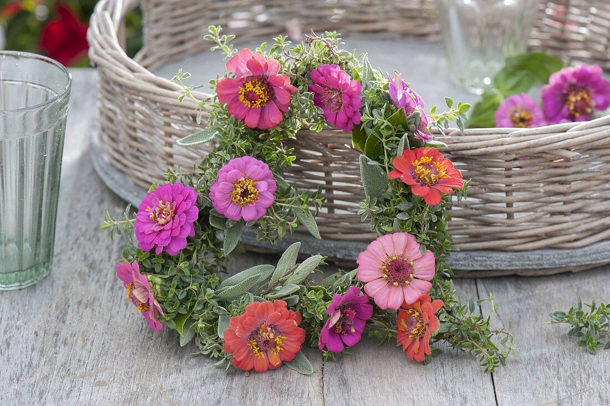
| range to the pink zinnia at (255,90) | 80.2 centimeters |
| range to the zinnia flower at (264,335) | 78.5 centimeters |
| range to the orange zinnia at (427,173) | 77.4 centimeters |
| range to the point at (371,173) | 79.7 centimeters |
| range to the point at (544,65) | 109.2 centimeters |
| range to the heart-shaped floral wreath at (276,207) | 82.6 centimeters |
